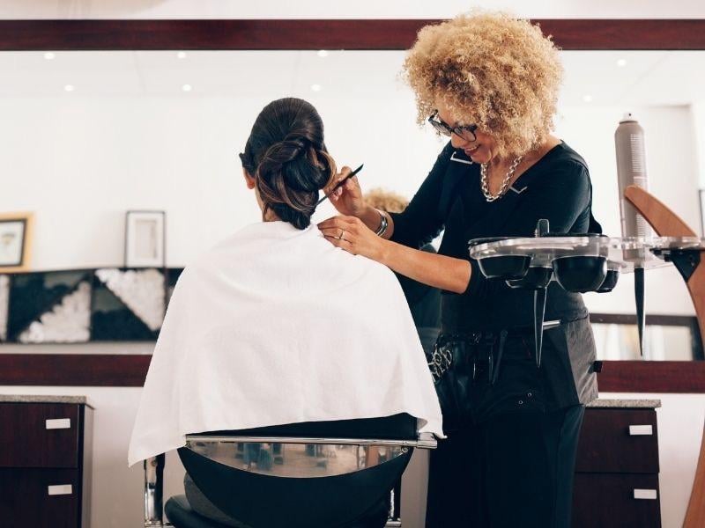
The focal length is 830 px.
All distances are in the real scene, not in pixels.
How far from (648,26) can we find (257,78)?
1.47 meters

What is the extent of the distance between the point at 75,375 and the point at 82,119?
92 cm

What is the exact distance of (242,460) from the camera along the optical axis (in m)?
1.47

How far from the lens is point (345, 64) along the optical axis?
3076mm

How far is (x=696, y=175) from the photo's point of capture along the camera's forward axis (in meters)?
3.06

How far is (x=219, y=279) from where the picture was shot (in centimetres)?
155

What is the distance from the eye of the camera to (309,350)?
151cm

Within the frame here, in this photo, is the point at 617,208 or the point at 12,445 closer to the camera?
the point at 12,445

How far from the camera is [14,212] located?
9.73 ft

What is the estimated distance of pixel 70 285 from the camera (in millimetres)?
2945

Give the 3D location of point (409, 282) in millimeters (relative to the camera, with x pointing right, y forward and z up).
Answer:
(177, 2604, -59)

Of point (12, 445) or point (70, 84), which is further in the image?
point (70, 84)

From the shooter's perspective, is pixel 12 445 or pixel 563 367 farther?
pixel 12 445

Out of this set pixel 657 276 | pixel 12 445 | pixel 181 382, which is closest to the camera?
pixel 181 382

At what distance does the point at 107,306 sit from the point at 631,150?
200cm

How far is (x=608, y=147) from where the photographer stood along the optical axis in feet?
10.1

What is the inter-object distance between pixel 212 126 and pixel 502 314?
1673mm

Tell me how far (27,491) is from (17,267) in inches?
32.1

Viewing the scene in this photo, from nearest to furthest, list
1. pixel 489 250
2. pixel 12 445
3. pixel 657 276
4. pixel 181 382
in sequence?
pixel 489 250
pixel 181 382
pixel 12 445
pixel 657 276

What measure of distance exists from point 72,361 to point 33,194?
613 millimetres

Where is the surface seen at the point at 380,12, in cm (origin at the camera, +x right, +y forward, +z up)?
(10, 309, 93)

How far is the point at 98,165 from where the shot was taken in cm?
300

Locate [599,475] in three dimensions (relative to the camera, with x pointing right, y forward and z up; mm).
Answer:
(768, 2590, -658)
